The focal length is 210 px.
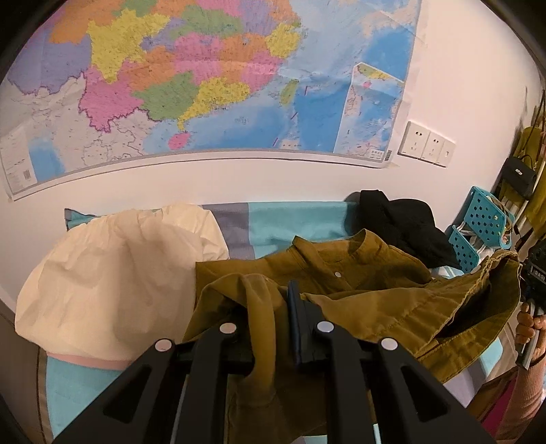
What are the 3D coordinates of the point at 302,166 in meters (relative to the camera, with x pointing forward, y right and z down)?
(0.388, 0.057, -0.125)

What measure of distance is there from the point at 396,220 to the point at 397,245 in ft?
0.180

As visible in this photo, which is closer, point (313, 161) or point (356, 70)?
point (356, 70)

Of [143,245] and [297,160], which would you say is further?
[297,160]

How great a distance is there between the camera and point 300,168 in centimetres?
39.0

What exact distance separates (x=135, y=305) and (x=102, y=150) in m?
0.261

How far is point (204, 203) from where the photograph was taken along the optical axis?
39.0 cm

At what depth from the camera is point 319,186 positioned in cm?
42.8

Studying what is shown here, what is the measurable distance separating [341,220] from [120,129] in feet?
1.586

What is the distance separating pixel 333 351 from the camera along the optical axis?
63 mm

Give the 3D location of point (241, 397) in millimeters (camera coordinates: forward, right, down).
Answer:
(67, -13, 69)

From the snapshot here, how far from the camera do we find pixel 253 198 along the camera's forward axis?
0.410 meters

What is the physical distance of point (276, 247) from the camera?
40.6cm

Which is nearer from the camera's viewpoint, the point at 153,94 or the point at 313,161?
the point at 153,94

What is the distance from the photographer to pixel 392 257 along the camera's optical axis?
1.151 ft

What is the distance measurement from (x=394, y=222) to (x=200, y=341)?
0.444 meters

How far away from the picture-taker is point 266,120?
0.305 metres
